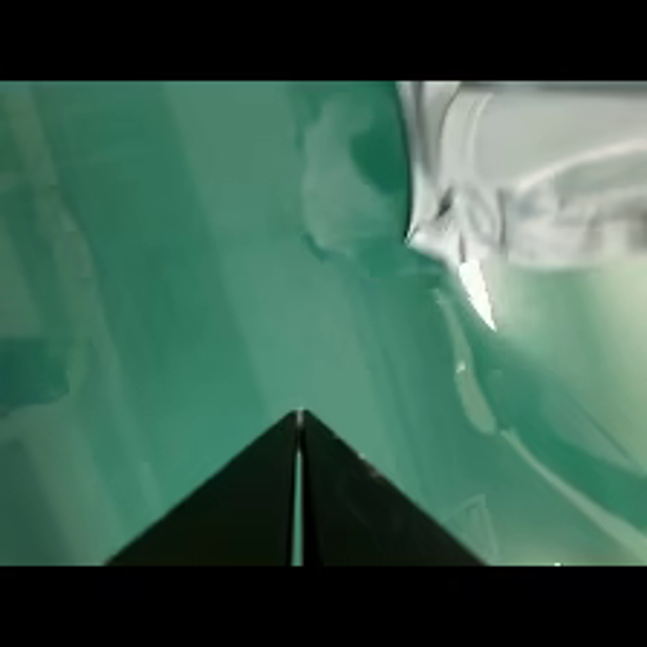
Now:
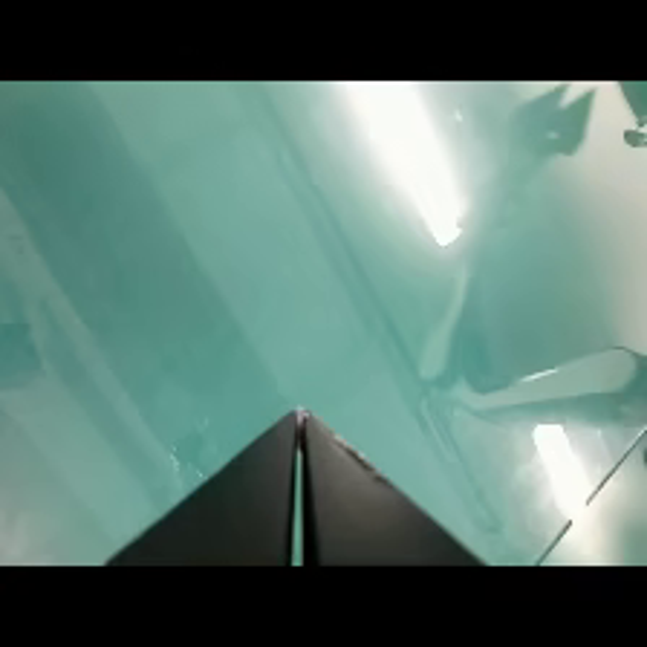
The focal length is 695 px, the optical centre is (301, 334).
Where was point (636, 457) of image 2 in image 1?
out of view
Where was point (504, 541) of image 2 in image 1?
out of view
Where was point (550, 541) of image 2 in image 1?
out of view
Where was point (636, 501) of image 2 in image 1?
out of view
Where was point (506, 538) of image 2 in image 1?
out of view
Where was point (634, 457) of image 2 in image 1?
out of view
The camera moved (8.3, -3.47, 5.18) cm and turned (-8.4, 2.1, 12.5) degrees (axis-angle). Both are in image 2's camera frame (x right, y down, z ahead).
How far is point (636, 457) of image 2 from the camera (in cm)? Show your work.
Match in image 1: out of view, so can't triangulate
Estimated depth ≈ 58.9 cm
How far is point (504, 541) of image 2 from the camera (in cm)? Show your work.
Match in image 1: out of view, so can't triangulate
Estimated depth ≈ 51.2 cm
